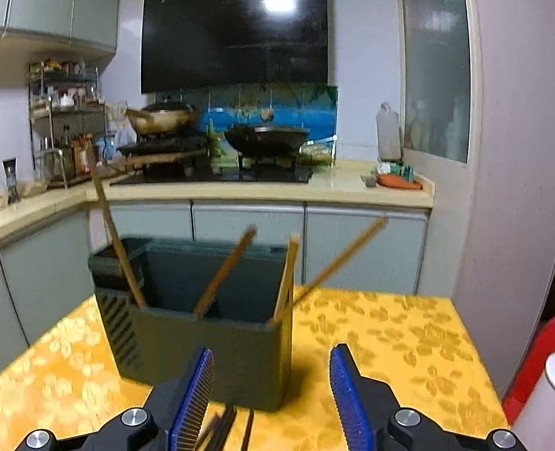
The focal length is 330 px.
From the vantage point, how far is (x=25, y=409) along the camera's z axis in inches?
10.66

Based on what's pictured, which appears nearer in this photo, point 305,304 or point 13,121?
point 305,304

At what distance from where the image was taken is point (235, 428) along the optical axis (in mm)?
291

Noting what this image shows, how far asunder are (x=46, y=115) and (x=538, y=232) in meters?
1.77

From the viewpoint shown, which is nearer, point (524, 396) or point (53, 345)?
point (53, 345)

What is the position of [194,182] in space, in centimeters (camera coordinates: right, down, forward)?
(-27.3, -14.6, 108.4)

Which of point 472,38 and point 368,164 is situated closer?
point 472,38

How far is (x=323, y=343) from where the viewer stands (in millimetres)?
437

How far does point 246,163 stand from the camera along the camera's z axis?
4.338ft

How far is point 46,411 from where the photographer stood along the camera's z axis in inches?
10.89

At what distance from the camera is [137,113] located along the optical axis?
3.432 ft

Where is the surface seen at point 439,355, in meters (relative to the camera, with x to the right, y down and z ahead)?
(0.225, 0.172, 0.396)

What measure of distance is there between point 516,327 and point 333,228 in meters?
0.63

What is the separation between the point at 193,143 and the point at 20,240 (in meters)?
0.75

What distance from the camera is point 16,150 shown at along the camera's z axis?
1.08 m

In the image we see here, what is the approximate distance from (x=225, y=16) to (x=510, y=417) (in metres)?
1.70

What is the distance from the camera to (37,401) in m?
0.29
